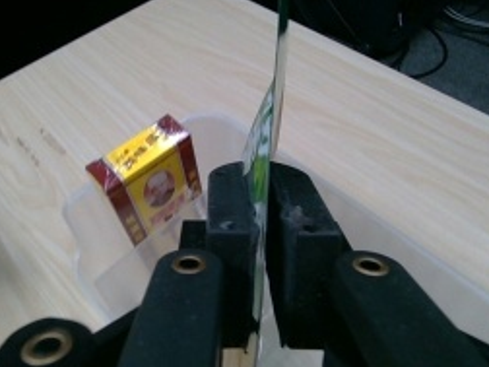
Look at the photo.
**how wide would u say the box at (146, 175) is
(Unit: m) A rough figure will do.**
0.06

